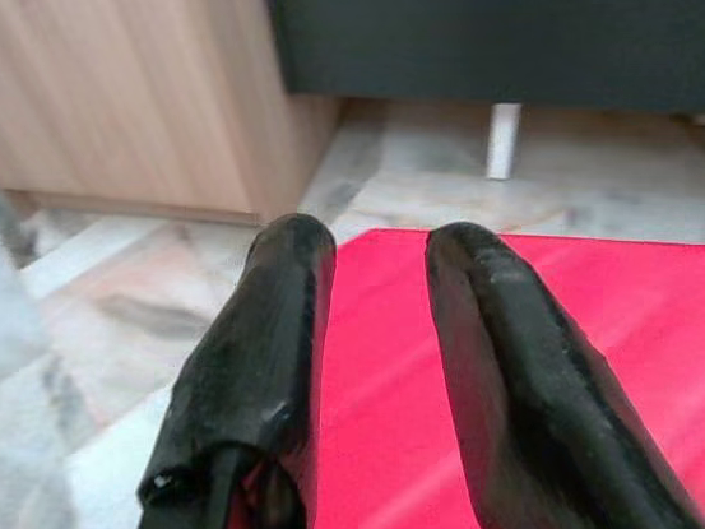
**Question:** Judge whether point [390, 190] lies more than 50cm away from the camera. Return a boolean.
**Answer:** True

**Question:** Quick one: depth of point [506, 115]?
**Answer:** ~87.6cm

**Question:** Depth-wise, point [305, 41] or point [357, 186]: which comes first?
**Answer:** Point [305, 41]

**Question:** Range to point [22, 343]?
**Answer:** ~84.0cm

